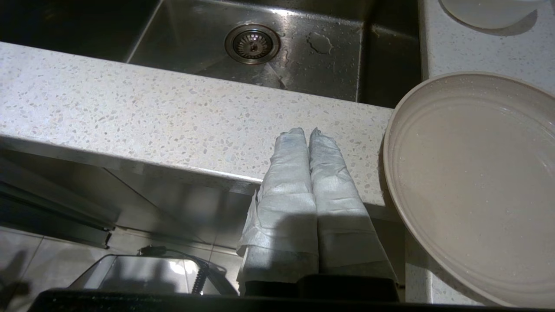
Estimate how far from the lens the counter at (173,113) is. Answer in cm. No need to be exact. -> 27 centimetres
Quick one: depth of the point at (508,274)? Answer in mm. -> 209 millimetres
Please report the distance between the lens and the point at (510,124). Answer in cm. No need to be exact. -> 26 centimetres
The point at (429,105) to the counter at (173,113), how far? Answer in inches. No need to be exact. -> 10 inches
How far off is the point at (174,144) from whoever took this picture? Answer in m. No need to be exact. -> 0.25 metres
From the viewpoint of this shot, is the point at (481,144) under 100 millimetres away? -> nope
